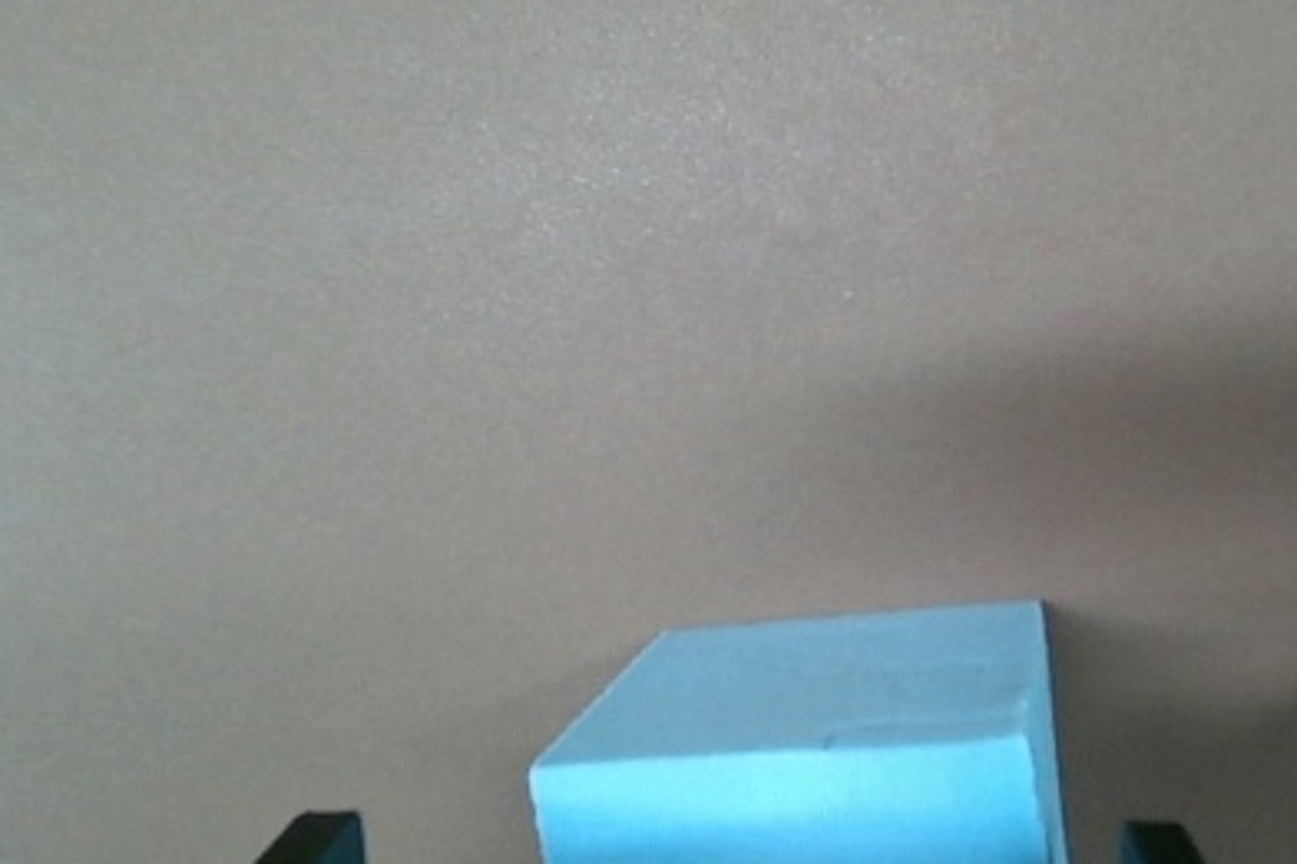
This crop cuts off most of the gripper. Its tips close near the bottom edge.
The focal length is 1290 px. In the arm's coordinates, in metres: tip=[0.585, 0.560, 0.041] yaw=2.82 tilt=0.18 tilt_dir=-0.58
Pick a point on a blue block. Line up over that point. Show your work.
Blue block: pixel (805, 829)
Where the gripper would land: (754, 852)
Error right in the picture ≈ 0.011 m
Error up in the picture ≈ 0.013 m
Picture right, in the arm's axes = (cos(yaw), sin(yaw)) = (cos(2.82), sin(2.82)) = (-0.949, 0.316)
Picture up, in the arm's axes = (-sin(yaw), cos(yaw)) = (-0.316, -0.949)
Move = error right × picture right + error up × picture up = 0.011 × (-0.949, 0.316) + 0.013 × (-0.316, -0.949) = (-0.015, -0.009) m
Goal = tip + move = (0.585, 0.560) + (-0.015, -0.009) = (0.570, 0.551) m
Length of the move = √((-0.015)² + (-0.009)²) = 0.017 m
Lined up before the move (within 0.02 m)? 0.017 < 0.02, so yes
